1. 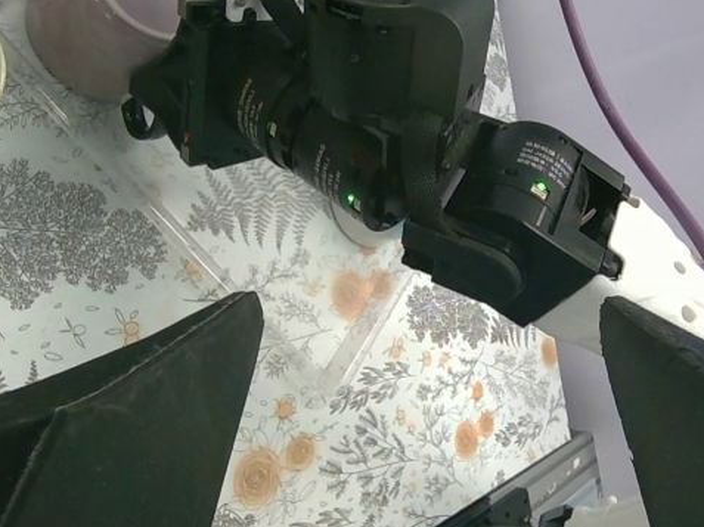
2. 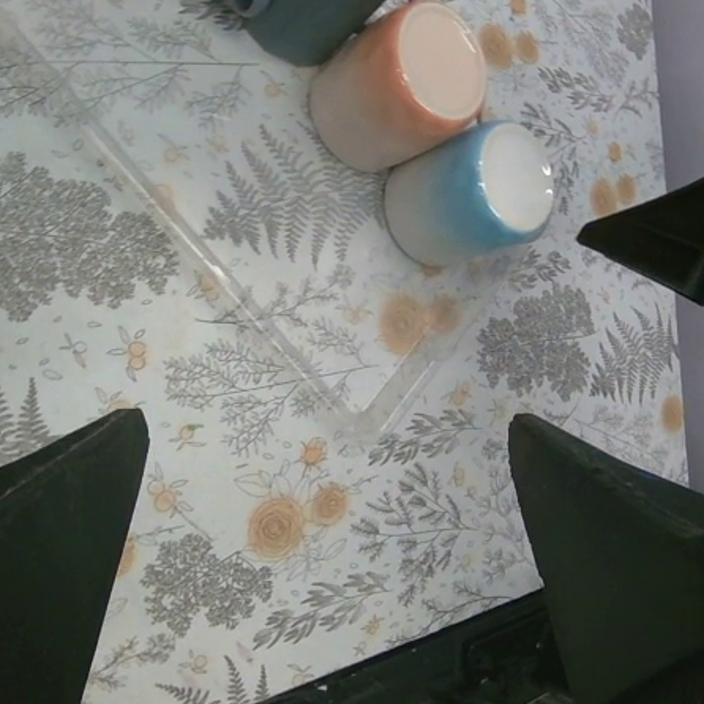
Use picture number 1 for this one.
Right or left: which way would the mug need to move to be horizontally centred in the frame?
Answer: Right
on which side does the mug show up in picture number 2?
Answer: Right
